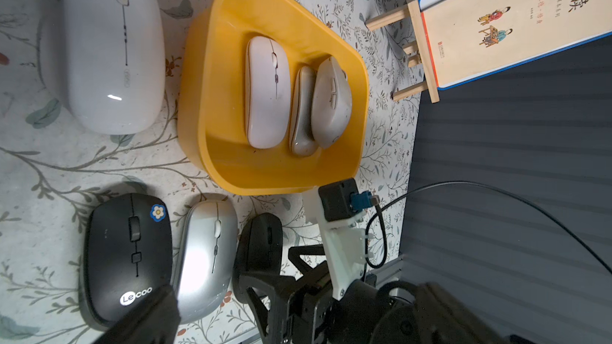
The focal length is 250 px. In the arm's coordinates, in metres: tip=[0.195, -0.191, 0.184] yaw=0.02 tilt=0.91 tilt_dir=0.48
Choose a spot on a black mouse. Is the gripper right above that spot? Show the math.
Black mouse: at (128, 236)
Going straight down, the gripper lands at: (148, 209)
Gap right in the picture ≈ -0.015 m
Gap up in the picture ≈ -0.015 m
Picture right, in the arm's axes = (cos(yaw), sin(yaw)) = (cos(0.02), sin(0.02)) = (1.000, 0.020)
Picture up, in the arm's axes = (-sin(yaw), cos(yaw)) = (-0.020, 1.000)
Move = gap right * picture right + gap up * picture up = -0.015 * (1.000, 0.020) + (-0.015) * (-0.020, 1.000) = (-0.015, -0.015) m
Target = tip + move = (0.195, -0.191) + (-0.015, -0.015) = (0.180, -0.206) m
Length of the move = sqrt((-0.015)^2 + (-0.015)^2) = 0.021 m
Lined up (within 0.02 m)? 0.021 >= 0.02, so no
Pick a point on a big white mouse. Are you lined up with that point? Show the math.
Big white mouse: at (110, 9)
Going straight down, the gripper lands at: (148, 209)
Gap right in the picture ≈ -0.018 m
Gap up in the picture ≈ 0.128 m
Picture right, in the arm's axes = (cos(yaw), sin(yaw)) = (cos(0.02), sin(0.02)) = (1.000, 0.020)
Picture up, in the arm's axes = (-sin(yaw), cos(yaw)) = (-0.020, 1.000)
Move = gap right * picture right + gap up * picture up = -0.018 * (1.000, 0.020) + 0.128 * (-0.020, 1.000) = (-0.021, 0.128) m
Target = tip + move = (0.195, -0.191) + (-0.021, 0.128) = (0.174, -0.063) m
Length of the move = sqrt((-0.021)^2 + 0.128^2) = 0.130 m
Lined up (within 0.02 m)? 0.130 >= 0.02, so no
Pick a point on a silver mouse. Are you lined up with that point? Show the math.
Silver mouse: at (207, 252)
Going straight down, the gripper lands at: (148, 209)
Gap right in the picture ≈ 0.044 m
Gap up in the picture ≈ -0.047 m
Picture right, in the arm's axes = (cos(yaw), sin(yaw)) = (cos(0.02), sin(0.02)) = (1.000, 0.020)
Picture up, in the arm's axes = (-sin(yaw), cos(yaw)) = (-0.020, 1.000)
Move = gap right * picture right + gap up * picture up = 0.044 * (1.000, 0.020) + (-0.047) * (-0.020, 1.000) = (0.045, -0.046) m
Target = tip + move = (0.195, -0.191) + (0.045, -0.046) = (0.240, -0.237) m
Length of the move = sqrt(0.045^2 + (-0.046)^2) = 0.064 m
Lined up (within 0.02 m)? 0.064 >= 0.02, so no
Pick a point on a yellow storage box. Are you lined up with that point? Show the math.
Yellow storage box: at (252, 9)
Going straight down, the gripper lands at: (148, 209)
Gap right in the picture ≈ 0.089 m
Gap up in the picture ≈ 0.158 m
Picture right, in the arm's axes = (cos(yaw), sin(yaw)) = (cos(0.02), sin(0.02)) = (1.000, 0.020)
Picture up, in the arm's axes = (-sin(yaw), cos(yaw)) = (-0.020, 1.000)
Move = gap right * picture right + gap up * picture up = 0.089 * (1.000, 0.020) + 0.158 * (-0.020, 1.000) = (0.086, 0.160) m
Target = tip + move = (0.195, -0.191) + (0.086, 0.160) = (0.281, -0.031) m
Length of the move = sqrt(0.086^2 + 0.160^2) = 0.182 m
Lined up (within 0.02 m)? 0.182 >= 0.02, so no
